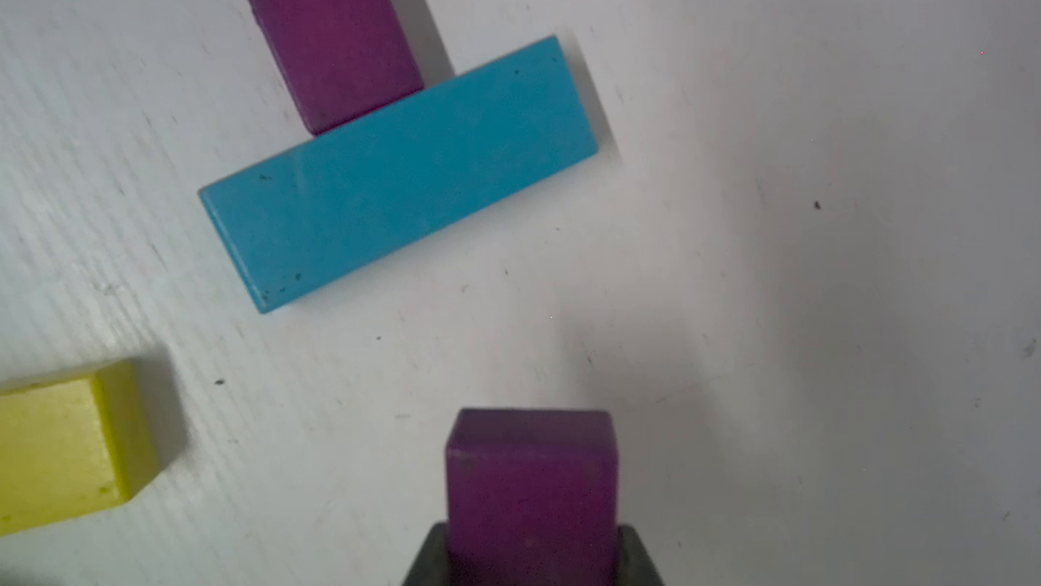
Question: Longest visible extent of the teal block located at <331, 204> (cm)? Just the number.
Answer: 9.0

